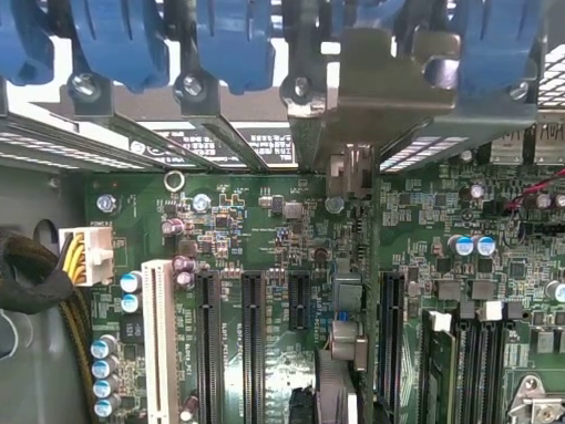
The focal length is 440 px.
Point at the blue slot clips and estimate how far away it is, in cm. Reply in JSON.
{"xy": [126, 43], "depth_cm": 6.8}
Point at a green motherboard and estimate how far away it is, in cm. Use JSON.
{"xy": [259, 209], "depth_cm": 19.1}
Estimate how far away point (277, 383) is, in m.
0.200
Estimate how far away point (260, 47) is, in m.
0.070
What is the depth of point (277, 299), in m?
0.196
